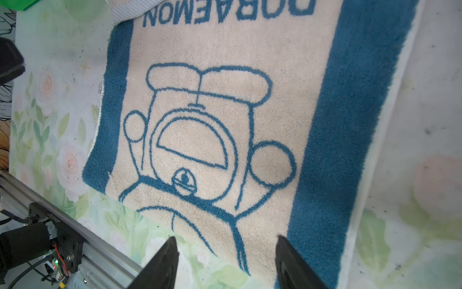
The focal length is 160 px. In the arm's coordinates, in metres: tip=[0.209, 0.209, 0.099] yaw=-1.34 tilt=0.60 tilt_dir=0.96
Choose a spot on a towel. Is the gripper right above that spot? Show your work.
Towel: at (247, 91)
Spot straight below the gripper: (257, 200)
Offset right in the picture ≈ -0.011 m
Offset up in the picture ≈ 0.107 m
Picture right, in the arm's axes = (cos(yaw), sin(yaw)) = (cos(-1.34), sin(-1.34)) = (0.229, -0.973)
Picture up, in the arm's axes = (-sin(yaw), cos(yaw)) = (0.973, 0.229)
Move = offset right × picture right + offset up × picture up = -0.011 × (0.229, -0.973) + 0.107 × (0.973, 0.229) = (0.102, 0.035) m
New position = tip + move = (0.209, 0.209) + (0.102, 0.035) = (0.311, 0.244) m
Length of the move = √(0.102² + 0.035²) = 0.108 m
Lined up (within 0.02 m)? 0.108 ≥ 0.02, so no
